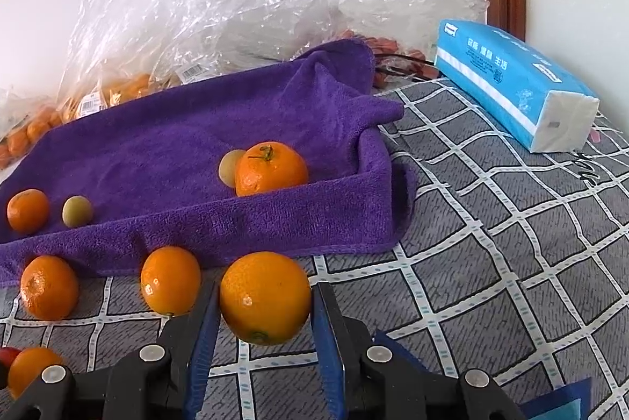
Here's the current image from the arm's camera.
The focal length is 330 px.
Looking at the orange seen at (x=264, y=288), how wide is it? Round it. Say it as you would aloud.
Answer: three centimetres
Pick the nearer of the blue tissue pack and the orange seen at (x=264, y=288).
Answer: the orange
Between the blue tissue pack seen at (x=484, y=52) and the orange seen at (x=264, y=288), how far is it? Round it. Say it as you would aloud.
Answer: twenty-six centimetres
